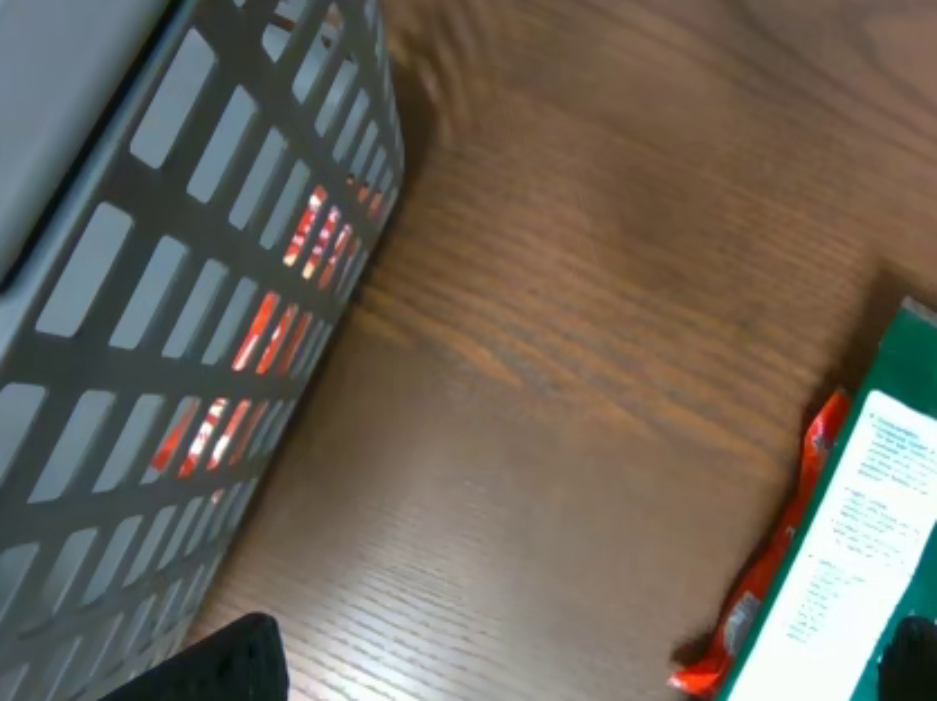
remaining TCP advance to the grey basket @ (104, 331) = 65 mm.
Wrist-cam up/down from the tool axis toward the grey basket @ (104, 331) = Up.
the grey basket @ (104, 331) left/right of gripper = Left.
